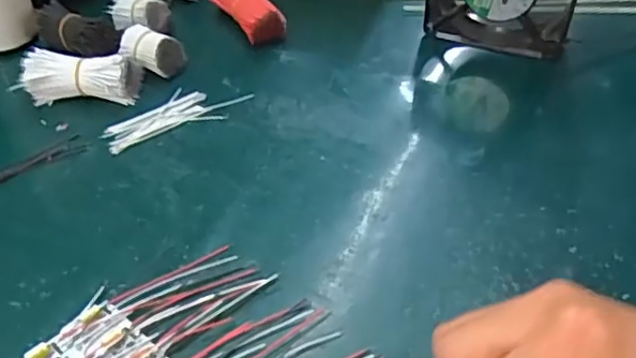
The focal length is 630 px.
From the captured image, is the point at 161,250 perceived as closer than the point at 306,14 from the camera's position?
Yes

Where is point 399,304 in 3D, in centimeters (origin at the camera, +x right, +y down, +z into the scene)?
(4.9, 7.5, 37.7)

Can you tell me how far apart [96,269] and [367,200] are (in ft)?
0.604

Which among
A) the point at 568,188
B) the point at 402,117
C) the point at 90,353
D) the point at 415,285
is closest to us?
the point at 90,353

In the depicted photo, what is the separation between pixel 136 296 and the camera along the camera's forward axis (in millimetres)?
378

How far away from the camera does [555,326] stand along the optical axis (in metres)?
0.236

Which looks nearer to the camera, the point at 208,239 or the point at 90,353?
the point at 90,353

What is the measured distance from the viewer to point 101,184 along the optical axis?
1.481 ft

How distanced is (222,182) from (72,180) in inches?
4.40

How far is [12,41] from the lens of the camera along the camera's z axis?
0.559 meters

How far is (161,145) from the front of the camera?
0.481 metres

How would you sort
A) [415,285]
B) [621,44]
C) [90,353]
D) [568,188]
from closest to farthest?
[90,353], [415,285], [568,188], [621,44]

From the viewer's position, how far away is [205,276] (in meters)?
0.389

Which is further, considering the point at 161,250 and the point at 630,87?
the point at 630,87

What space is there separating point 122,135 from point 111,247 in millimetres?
111

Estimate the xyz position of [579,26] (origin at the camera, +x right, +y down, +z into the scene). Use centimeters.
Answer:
(23.8, -13.9, 58.7)

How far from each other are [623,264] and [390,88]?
221 millimetres

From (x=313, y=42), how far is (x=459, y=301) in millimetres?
292

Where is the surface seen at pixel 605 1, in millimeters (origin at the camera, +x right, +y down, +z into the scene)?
(272, -168, 614)

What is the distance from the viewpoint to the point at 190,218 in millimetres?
422

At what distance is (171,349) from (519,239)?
228mm

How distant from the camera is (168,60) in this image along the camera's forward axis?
0.535m

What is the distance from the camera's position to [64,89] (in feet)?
1.667
